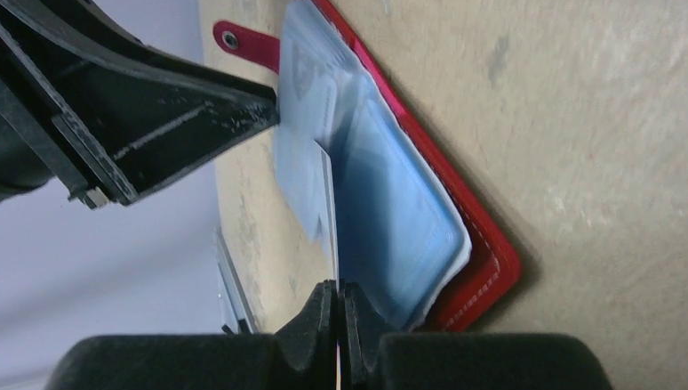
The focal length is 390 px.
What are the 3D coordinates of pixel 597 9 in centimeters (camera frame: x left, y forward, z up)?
(-4.6, 7.0, 3.4)

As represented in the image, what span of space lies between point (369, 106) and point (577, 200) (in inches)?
2.90

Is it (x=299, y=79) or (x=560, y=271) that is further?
(x=299, y=79)

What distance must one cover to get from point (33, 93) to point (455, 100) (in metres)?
0.172

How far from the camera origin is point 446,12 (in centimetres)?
10.3

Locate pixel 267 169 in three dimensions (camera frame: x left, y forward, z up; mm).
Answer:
(60, 301, 20)

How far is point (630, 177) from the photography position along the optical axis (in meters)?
0.069

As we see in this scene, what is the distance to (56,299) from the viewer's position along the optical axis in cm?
61.2

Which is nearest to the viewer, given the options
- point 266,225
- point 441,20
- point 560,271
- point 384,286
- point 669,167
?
point 669,167

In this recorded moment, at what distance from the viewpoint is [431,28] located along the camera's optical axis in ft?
0.360

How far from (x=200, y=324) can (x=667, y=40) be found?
2.762ft

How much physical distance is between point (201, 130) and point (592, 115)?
16.7 centimetres

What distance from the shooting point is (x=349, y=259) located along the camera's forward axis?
14.8 centimetres

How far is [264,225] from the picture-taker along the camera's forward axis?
34.3cm

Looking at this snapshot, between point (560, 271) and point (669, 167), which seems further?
point (560, 271)

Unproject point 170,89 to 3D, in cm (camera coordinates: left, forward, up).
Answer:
(8.1, 17.9, 4.9)

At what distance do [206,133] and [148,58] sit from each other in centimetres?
5.5

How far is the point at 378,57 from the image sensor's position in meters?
0.137

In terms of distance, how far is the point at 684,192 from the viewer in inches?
2.44

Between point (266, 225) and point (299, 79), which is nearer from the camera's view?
point (299, 79)

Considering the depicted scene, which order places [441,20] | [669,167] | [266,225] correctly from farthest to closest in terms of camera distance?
[266,225] → [441,20] → [669,167]

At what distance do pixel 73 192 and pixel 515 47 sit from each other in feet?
0.617

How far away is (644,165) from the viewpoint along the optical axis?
6.7 centimetres
